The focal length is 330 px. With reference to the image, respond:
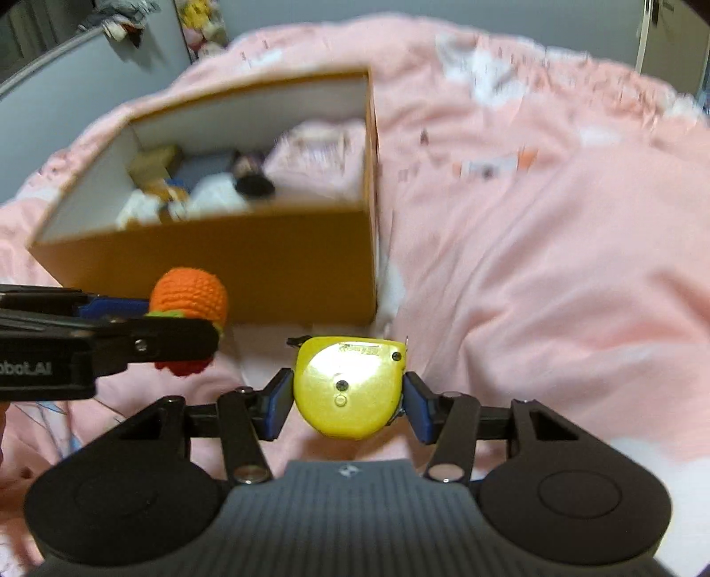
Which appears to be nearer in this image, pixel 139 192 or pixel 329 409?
pixel 329 409

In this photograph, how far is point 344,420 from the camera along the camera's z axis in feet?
0.385

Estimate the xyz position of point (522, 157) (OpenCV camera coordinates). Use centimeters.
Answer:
(18.1, -14.9, 29.4)

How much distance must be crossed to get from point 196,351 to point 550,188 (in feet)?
0.712

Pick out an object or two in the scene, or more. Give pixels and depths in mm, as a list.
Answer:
- pink bedspread [533,222]: 166 mm
- box [249,262]: 197 mm
- yellow tape measure [351,386]: 122 mm

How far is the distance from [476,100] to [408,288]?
34.3 centimetres

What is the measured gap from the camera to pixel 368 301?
0.745 ft

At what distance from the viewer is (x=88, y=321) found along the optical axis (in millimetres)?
89

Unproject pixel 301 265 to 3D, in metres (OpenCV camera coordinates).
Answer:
(-0.030, -0.020, 0.197)

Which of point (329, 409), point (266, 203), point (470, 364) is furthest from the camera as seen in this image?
point (266, 203)

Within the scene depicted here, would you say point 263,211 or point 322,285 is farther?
point 322,285

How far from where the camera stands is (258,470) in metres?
0.057

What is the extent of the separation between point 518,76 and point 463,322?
608mm

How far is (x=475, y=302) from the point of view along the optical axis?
15.8 centimetres

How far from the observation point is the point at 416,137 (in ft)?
1.173

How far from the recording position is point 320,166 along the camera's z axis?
0.905ft

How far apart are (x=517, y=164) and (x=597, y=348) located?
0.815 feet

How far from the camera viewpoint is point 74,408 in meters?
0.195
